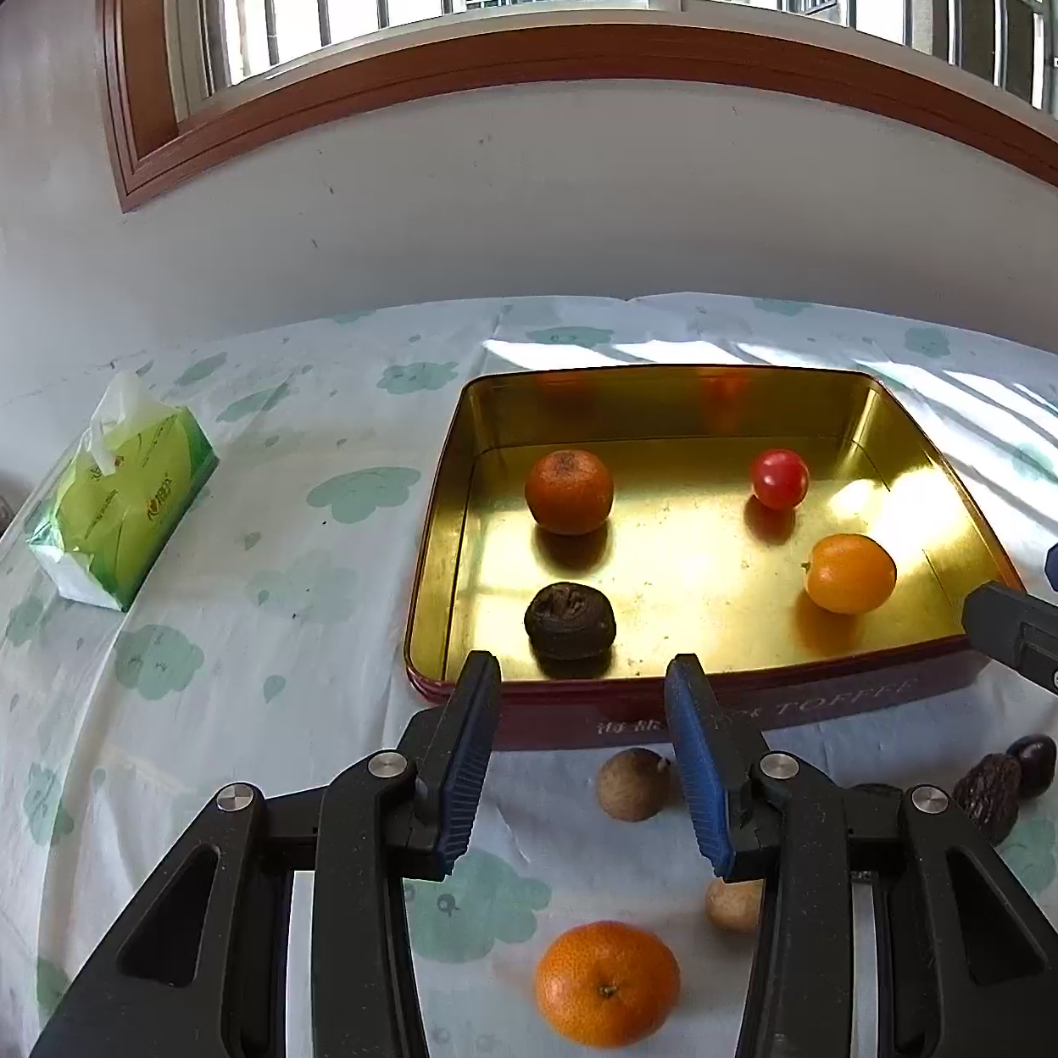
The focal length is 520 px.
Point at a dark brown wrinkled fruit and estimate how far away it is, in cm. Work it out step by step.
Pixel: (570, 620)
Edge pixels: (524, 621), (614, 621)
Apparent size = 614 − 524 = 90 px
Physical size ≈ 3.4 cm
Depth = focal length × physical size ÷ apparent size = 520 × 3.4 ÷ 90 = 19.6 cm
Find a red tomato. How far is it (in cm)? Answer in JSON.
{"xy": [777, 474], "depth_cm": 24.1}
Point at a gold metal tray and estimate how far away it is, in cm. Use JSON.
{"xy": [697, 570], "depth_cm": 23.4}
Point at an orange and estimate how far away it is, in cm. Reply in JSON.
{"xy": [853, 573], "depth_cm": 19.1}
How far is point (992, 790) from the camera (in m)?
0.122
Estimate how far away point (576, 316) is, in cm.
42.3
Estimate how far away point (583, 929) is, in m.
0.116
